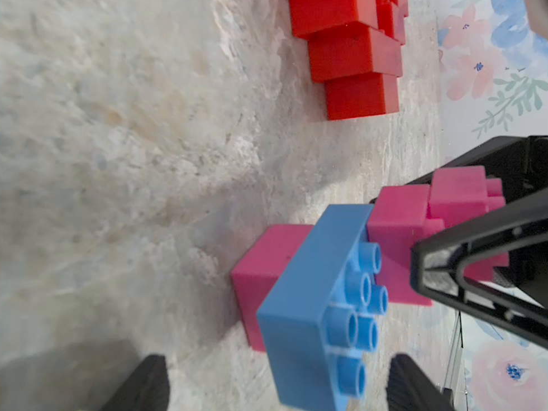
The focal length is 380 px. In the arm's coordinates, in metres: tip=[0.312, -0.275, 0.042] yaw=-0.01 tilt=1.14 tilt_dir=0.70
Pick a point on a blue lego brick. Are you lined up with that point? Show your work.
Blue lego brick: at (319, 311)
Where the gripper would land, going straight down: (193, 347)
Gap right in the image ≈ 0.004 m
Gap up in the image ≈ 0.013 m
Image right, in the arm's axes = (cos(yaw), sin(yaw)) = (cos(-0.01), sin(-0.01)) = (1.000, -0.010)
Image up, in the arm's axes = (-sin(yaw), cos(yaw)) = (0.010, 1.000)
Move = gap right × image right + gap up × image up = 0.004 × (1.000, -0.010) + 0.013 × (0.010, 1.000) = (0.004, 0.013) m
Goal = tip + move = (0.312, -0.275) + (0.004, 0.013) = (0.316, -0.262) m
Length of the move = √(0.004² + 0.013²) = 0.014 m
Lined up (within 0.02 m)? 0.014 < 0.02, so yes
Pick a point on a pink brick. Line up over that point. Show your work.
Pink brick: at (401, 223)
Where the gripper would land, going straight down: (193, 347)
Gap right in the image ≈ 0.043 m
Gap up in the image ≈ 0.034 m
Image right, in the arm's axes = (cos(yaw), sin(yaw)) = (cos(-0.01), sin(-0.01)) = (1.000, -0.010)
Image up, in the arm's axes = (-sin(yaw), cos(yaw)) = (0.010, 1.000)
Move = gap right × image right + gap up × image up = 0.043 × (1.000, -0.010) + 0.034 × (0.010, 1.000) = (0.043, 0.034) m
Goal = tip + move = (0.312, -0.275) + (0.043, 0.034) = (0.355, -0.241) m
Length of the move = √(0.043² + 0.034²) = 0.055 m
Lined up already (within 0.02 m)? 0.055 ≥ 0.02, so no
